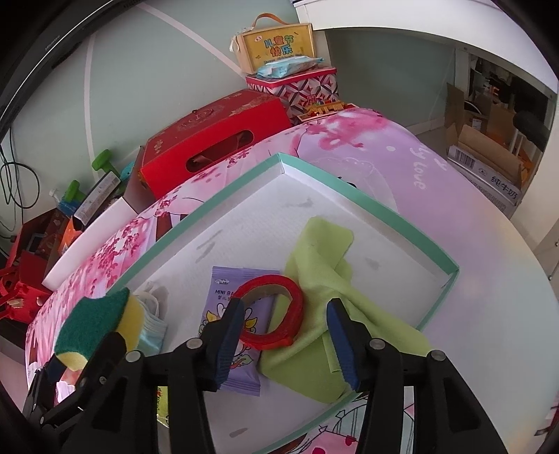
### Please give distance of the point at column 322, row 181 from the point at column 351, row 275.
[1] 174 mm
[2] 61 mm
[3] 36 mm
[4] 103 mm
[4] 103 mm

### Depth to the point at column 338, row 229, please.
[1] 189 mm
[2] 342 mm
[1] 189 mm

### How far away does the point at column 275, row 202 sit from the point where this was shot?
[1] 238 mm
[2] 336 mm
[1] 238 mm

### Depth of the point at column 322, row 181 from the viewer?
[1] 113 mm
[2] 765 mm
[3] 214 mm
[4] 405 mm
[3] 214 mm

